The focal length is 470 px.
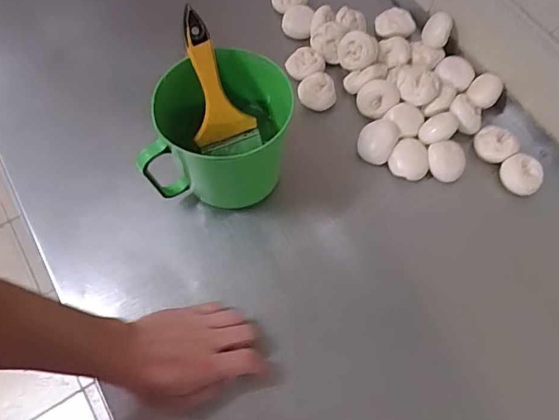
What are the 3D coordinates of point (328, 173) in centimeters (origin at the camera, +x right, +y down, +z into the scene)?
(6.5, -4.8, 62.7)

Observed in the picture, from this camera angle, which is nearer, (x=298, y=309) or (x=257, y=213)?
(x=298, y=309)

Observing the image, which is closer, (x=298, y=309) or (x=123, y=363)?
(x=123, y=363)

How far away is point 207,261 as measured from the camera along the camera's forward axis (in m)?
0.557

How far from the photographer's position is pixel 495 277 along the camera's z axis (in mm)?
628

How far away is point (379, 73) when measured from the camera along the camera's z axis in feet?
2.098

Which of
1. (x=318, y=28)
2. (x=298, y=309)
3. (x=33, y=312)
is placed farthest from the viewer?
(x=318, y=28)

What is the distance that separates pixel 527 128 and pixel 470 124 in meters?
0.090

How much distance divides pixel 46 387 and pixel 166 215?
3.310 feet

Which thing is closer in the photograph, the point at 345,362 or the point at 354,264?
the point at 345,362

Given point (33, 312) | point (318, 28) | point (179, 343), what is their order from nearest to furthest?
point (33, 312), point (179, 343), point (318, 28)

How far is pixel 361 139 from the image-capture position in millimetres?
625

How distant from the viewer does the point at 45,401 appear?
4.241 feet

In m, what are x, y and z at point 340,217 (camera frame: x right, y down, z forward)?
(0.078, 0.010, 0.602)

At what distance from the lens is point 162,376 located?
455 millimetres

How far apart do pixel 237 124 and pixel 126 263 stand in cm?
21.1

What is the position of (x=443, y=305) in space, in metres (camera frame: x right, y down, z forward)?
(0.197, 0.114, 0.565)

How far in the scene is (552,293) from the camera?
0.619 meters

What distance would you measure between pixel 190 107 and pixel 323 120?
0.193m

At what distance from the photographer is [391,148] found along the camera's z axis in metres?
0.605

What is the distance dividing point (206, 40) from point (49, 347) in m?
0.339

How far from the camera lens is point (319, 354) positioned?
1.697 ft

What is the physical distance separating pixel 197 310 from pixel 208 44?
0.928 feet
